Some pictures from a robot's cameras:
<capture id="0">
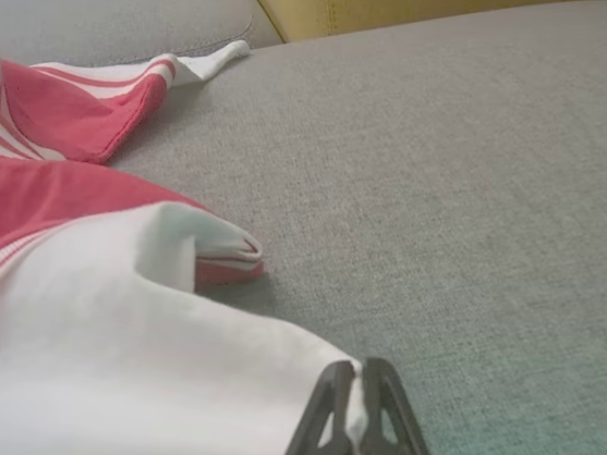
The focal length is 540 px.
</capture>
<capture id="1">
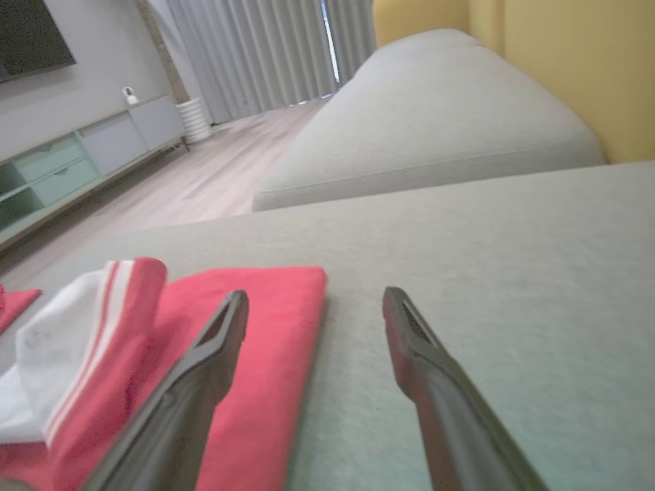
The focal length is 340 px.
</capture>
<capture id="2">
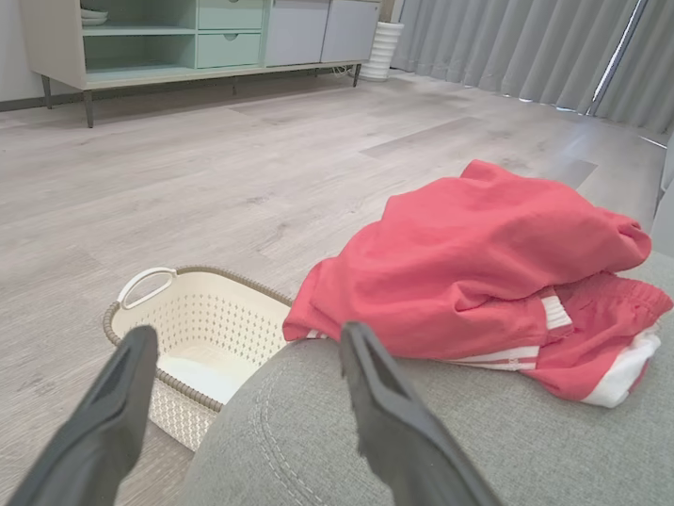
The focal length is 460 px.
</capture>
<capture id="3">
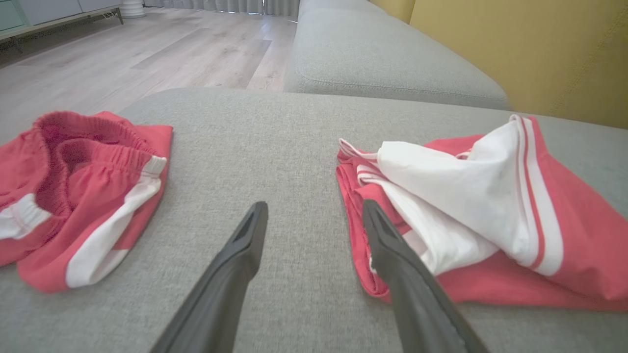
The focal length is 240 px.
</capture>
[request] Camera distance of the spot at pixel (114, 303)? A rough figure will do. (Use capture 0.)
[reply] 12 centimetres
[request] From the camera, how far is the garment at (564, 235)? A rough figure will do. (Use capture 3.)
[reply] 13 centimetres
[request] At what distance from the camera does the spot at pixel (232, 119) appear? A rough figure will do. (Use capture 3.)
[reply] 29 centimetres
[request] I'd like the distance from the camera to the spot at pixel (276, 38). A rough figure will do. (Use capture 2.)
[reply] 236 centimetres
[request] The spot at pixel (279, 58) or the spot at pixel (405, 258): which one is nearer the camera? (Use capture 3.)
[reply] the spot at pixel (405, 258)
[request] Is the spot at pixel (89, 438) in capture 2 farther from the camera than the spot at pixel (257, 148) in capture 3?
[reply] nope
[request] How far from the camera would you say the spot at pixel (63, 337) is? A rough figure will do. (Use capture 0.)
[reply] 13 centimetres
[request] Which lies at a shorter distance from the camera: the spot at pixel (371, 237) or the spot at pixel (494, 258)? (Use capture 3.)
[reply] the spot at pixel (371, 237)
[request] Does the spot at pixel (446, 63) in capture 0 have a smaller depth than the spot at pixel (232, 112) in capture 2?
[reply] yep
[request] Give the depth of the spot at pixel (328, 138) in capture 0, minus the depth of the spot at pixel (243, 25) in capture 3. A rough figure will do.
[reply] -222 centimetres
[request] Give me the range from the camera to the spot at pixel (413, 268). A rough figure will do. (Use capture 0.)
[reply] 17 centimetres
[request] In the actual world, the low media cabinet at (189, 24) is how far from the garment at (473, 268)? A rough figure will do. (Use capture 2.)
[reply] 201 centimetres
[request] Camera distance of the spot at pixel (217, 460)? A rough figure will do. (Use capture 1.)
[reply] 12 centimetres
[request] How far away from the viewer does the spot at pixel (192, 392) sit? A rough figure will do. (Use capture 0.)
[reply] 11 centimetres
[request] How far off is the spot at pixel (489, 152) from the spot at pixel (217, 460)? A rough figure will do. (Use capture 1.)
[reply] 50 centimetres
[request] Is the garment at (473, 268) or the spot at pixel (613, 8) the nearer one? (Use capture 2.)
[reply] the garment at (473, 268)
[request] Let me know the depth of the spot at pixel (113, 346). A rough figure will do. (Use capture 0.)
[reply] 12 centimetres
